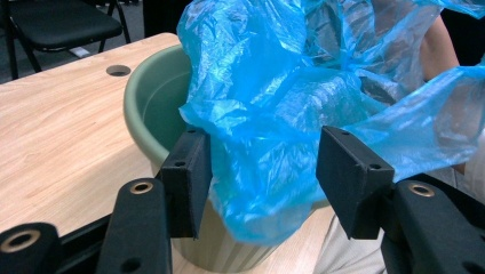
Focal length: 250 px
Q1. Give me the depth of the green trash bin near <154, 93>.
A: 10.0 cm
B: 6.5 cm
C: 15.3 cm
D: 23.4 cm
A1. D

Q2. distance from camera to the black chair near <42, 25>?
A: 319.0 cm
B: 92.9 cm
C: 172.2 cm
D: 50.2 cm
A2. B

